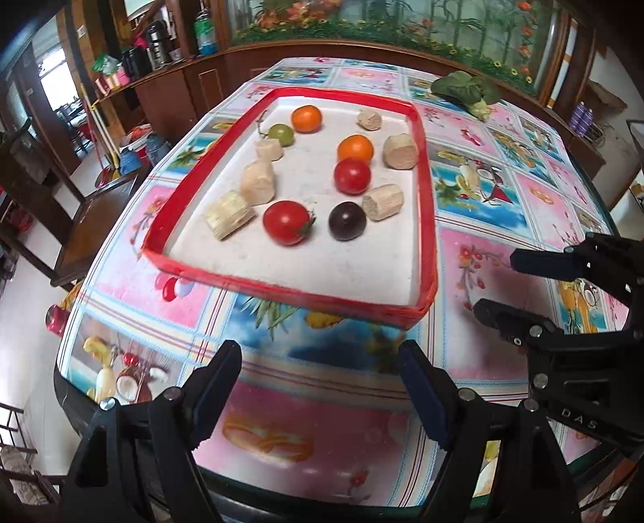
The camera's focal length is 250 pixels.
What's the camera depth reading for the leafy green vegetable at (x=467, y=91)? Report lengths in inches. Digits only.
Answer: 11.5
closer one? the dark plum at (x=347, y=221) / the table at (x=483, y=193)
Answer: dark plum
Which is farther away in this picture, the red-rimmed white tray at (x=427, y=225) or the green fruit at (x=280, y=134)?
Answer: green fruit
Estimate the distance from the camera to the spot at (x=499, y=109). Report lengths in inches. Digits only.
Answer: 13.6
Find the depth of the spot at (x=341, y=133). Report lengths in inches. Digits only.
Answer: 9.9
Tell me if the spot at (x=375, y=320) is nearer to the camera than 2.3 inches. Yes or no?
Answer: No.
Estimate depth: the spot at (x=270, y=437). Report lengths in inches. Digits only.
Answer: 4.6
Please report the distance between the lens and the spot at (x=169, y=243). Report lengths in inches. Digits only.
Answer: 6.9
